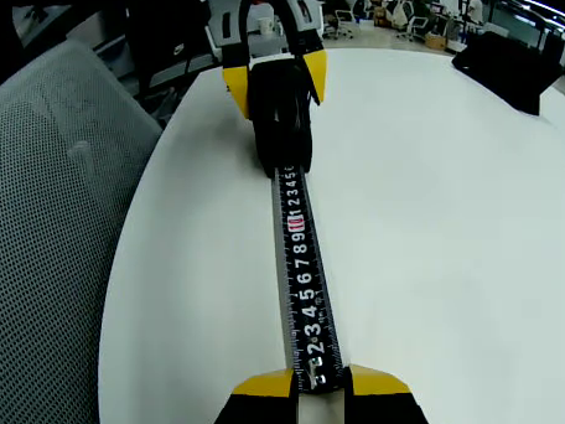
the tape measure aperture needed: 2.4 centimeters
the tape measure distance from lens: 13.4 centimeters
